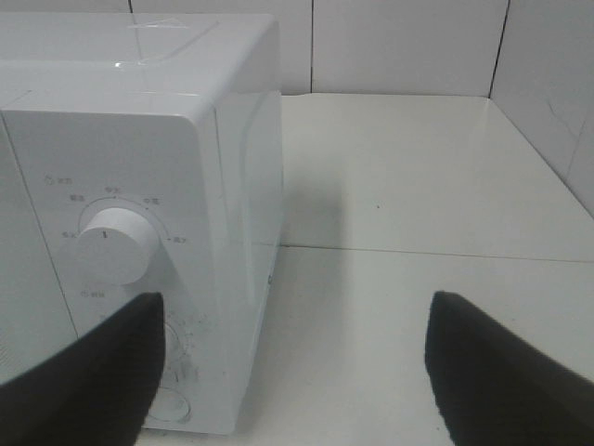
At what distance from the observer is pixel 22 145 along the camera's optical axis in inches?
8.90

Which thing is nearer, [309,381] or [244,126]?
[244,126]

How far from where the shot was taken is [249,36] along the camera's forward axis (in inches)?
14.29

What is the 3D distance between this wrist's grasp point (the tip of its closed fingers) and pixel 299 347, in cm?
31.7

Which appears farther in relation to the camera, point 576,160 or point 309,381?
point 576,160

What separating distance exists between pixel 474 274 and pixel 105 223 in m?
0.413

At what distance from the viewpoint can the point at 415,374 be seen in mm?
397

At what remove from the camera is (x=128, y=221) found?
233 mm

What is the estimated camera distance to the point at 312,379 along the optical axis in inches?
15.41

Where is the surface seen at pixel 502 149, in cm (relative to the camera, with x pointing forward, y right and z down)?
(81.1, 35.8, -9.8)

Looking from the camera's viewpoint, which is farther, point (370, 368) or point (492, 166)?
point (492, 166)

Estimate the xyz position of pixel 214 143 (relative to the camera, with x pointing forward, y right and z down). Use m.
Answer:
(0.243, -0.043, -0.032)

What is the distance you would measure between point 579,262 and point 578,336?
129 millimetres

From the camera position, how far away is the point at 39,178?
0.235 m

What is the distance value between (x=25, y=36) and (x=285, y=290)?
1.054 ft

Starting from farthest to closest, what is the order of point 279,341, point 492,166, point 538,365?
1. point 492,166
2. point 279,341
3. point 538,365

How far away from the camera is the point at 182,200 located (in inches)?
9.19

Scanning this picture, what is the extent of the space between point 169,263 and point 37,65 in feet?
0.488

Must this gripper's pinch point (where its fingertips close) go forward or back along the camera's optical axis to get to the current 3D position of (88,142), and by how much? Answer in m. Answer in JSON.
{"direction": "forward", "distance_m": 0.102}

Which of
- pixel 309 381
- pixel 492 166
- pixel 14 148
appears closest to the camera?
pixel 14 148

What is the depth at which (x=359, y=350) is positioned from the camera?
41.9 centimetres

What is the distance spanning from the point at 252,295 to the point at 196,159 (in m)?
0.174

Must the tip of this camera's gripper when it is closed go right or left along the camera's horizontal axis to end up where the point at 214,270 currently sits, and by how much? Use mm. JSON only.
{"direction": "left", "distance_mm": 45}

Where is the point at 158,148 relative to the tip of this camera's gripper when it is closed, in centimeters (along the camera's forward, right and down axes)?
(10.0, -6.6, -5.8)

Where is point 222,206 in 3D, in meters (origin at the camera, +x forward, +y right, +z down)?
(0.262, -0.042, 0.001)

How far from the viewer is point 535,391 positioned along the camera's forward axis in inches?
2.94

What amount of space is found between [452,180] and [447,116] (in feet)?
0.978
